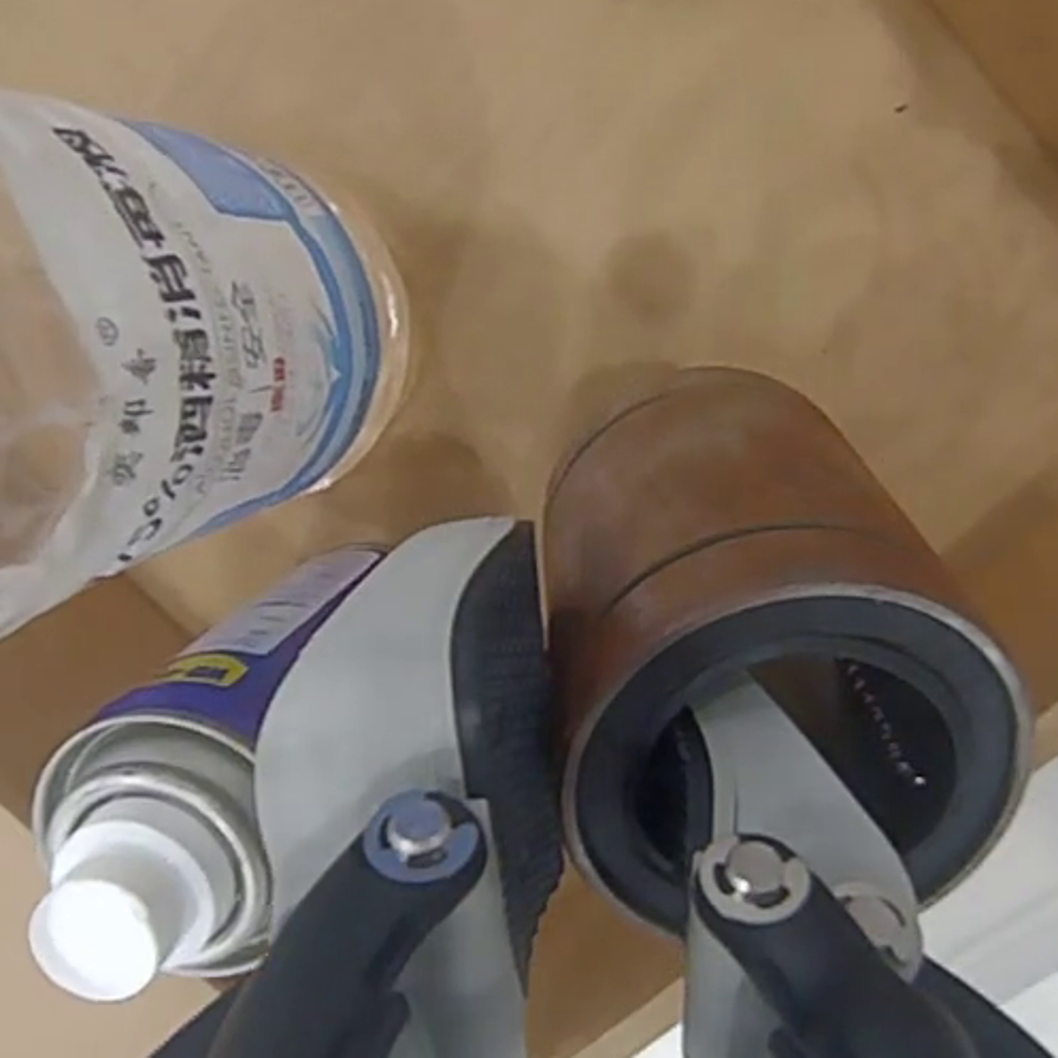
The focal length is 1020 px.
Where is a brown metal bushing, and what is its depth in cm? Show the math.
Location: (765, 599)
Edge pixels: (551, 667), (974, 615)
Span in pixels = sqrt((974 - 551)^2 + (667 - 615)^2) = 426 px
Real span: about 4.9 cm
Distance from the camera = focal length * real span / span in pixels = 1020 * 4.9 / 426 = 11.7 cm
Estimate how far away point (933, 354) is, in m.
0.201
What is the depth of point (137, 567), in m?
0.236
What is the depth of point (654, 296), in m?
0.204
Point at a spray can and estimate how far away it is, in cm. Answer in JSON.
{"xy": [164, 822], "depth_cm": 13.2}
